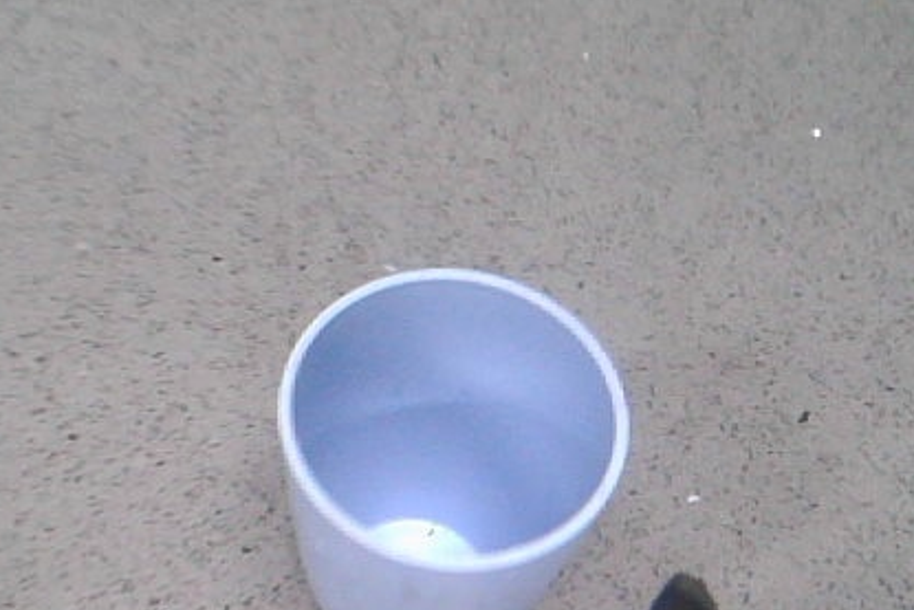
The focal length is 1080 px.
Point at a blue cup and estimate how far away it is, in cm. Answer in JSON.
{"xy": [452, 410], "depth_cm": 29.8}
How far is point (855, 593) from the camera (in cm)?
33.6
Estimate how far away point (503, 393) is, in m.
0.285
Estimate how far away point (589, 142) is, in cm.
43.5
